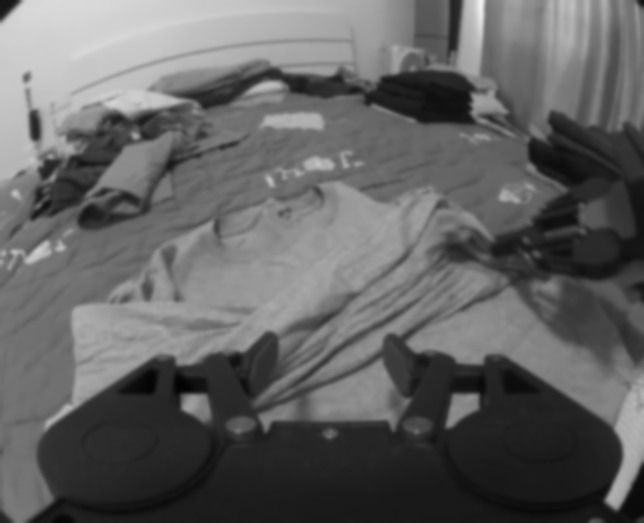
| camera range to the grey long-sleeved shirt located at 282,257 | 31.6 cm |
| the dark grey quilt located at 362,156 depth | 57.1 cm |
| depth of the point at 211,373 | 8.5 cm |
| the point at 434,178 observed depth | 49.5 cm |
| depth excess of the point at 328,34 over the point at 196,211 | 104.9 cm |
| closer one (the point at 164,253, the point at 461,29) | the point at 164,253 |
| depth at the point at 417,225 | 30.9 cm |
